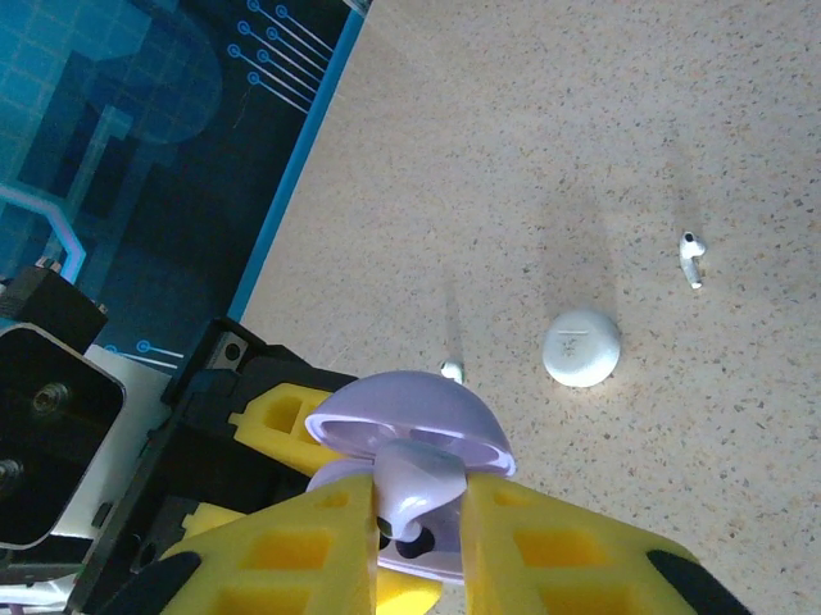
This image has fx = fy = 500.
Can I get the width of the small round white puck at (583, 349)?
Approx. 4.6 centimetres
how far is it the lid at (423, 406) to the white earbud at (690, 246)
Approx. 24.4 centimetres
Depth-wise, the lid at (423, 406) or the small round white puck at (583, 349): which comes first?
The lid
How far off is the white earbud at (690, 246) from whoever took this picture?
Approx. 28.2 centimetres
